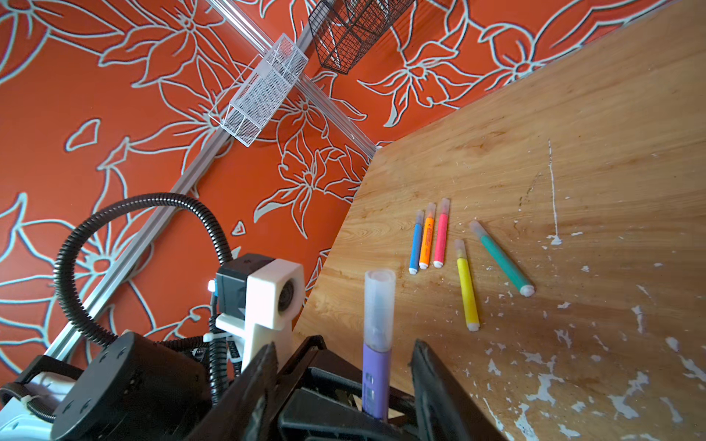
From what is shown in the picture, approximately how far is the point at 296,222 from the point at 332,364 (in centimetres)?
62.3

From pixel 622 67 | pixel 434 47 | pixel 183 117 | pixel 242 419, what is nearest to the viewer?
pixel 242 419

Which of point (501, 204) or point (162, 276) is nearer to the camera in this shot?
point (501, 204)

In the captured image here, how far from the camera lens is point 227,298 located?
15.2cm

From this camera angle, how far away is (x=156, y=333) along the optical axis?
1.849 ft

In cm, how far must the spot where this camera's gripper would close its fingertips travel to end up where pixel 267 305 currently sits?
6.1

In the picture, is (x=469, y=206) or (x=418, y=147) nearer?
(x=469, y=206)

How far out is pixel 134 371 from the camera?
14.2cm

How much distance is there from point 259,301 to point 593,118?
0.483m

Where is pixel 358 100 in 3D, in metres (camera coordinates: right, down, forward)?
(0.044, -0.341, 0.799)

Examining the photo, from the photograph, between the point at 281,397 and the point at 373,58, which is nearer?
the point at 281,397

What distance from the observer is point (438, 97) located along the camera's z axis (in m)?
0.665

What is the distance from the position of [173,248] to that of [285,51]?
55.5 cm

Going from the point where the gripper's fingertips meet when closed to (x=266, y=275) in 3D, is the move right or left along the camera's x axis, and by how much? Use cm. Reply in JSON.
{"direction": "left", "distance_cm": 4.5}

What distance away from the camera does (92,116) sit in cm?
54.4

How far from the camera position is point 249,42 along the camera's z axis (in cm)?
75.0

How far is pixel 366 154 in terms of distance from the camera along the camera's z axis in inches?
37.02

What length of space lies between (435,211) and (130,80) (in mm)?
757

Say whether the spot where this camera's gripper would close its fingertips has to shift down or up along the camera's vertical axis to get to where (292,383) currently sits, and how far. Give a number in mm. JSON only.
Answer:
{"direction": "down", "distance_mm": 51}

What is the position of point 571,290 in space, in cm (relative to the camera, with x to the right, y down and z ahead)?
(24.6, 7.8, 26.7)

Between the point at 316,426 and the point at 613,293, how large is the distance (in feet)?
0.990

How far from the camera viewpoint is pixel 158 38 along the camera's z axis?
624mm

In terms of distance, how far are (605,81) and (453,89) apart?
307 mm

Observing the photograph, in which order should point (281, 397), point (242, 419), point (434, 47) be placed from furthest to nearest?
point (434, 47) > point (281, 397) > point (242, 419)

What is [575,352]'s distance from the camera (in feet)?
0.788

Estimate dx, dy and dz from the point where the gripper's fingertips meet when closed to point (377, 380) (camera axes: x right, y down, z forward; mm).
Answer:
(18, 29, 31)

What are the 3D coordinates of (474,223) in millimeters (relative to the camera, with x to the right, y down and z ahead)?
(208, 16, 397)
